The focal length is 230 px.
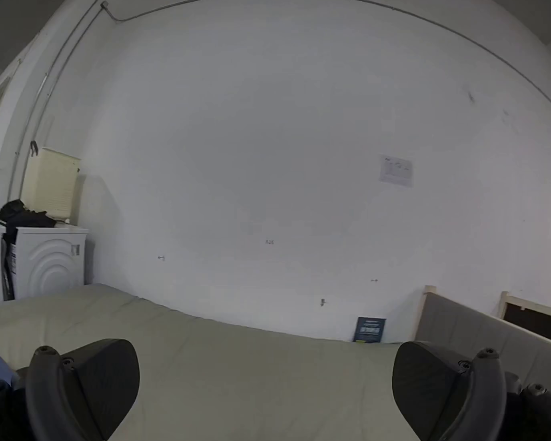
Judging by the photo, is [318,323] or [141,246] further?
[141,246]

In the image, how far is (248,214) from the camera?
123.8 cm

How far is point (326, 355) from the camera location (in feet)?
2.892

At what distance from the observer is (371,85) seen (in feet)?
4.095

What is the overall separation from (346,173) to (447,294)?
98.7cm

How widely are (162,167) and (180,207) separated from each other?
312 millimetres

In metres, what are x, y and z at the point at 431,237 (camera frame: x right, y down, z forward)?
(0.930, 0.089, 1.148)

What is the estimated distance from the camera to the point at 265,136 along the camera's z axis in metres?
1.272

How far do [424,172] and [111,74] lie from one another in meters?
2.633

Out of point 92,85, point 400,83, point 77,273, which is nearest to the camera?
point 77,273

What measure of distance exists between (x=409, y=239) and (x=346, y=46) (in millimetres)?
1386

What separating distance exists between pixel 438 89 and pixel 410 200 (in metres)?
0.944

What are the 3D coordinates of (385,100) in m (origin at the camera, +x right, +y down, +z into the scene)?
(0.711, -0.778, 1.234)

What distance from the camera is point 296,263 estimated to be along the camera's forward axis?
1195mm

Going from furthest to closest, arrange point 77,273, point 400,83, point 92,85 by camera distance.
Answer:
point 92,85
point 400,83
point 77,273

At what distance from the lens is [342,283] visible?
3.828 feet

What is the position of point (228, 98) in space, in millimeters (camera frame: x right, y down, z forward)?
(-294, -793, 1318)

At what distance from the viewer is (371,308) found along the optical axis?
1.140m

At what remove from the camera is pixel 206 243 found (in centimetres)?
124.1

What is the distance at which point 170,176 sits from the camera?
1298mm

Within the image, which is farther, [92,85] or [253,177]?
[92,85]

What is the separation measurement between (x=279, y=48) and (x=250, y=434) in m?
1.985

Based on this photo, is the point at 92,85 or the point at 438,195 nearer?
the point at 438,195
